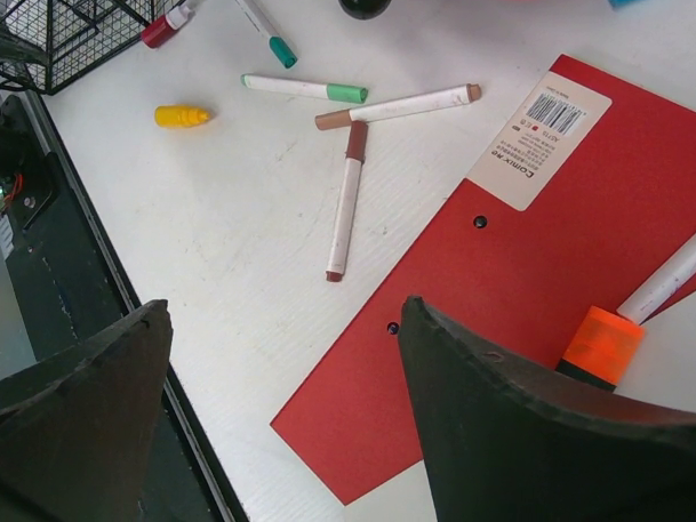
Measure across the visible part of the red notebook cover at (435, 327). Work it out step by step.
Real size ~ 30.5 cm
Edge pixels: (300, 456), (672, 103)
Size in the image = sqrt((672 - 300)**2 + (456 - 103)**2) = 513 px
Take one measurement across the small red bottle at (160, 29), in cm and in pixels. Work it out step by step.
Real size ~ 5.7 cm
Edge pixels: (145, 42), (188, 8)
Size in the image = sqrt((188 - 145)**2 + (42 - 8)**2) = 55 px
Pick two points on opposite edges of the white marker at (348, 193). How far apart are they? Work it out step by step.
Real size ~ 12.2 cm
Edge pixels: (334, 281), (360, 122)
Size in the image = sqrt((360 - 334)**2 + (281 - 122)**2) = 161 px
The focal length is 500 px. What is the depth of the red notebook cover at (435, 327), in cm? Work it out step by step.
Distance = focal length * real size / size in the image = 500 * 30.5 / 513 = 29.7 cm
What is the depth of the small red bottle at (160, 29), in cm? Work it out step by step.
Distance = focal length * real size / size in the image = 500 * 5.7 / 55 = 51.8 cm
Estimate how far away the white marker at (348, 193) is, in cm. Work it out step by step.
Distance = focal length * real size / size in the image = 500 * 12.2 / 161 = 37.9 cm
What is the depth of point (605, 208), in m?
0.271
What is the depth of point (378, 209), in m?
0.358
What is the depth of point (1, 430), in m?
0.062
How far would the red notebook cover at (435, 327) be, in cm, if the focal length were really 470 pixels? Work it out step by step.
Distance = focal length * real size / size in the image = 470 * 30.5 / 513 = 27.9 cm
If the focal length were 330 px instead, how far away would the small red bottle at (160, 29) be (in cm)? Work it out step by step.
Distance = focal length * real size / size in the image = 330 * 5.7 / 55 = 34.2 cm
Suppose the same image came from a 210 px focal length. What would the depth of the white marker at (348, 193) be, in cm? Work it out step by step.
Distance = focal length * real size / size in the image = 210 * 12.2 / 161 = 15.9 cm
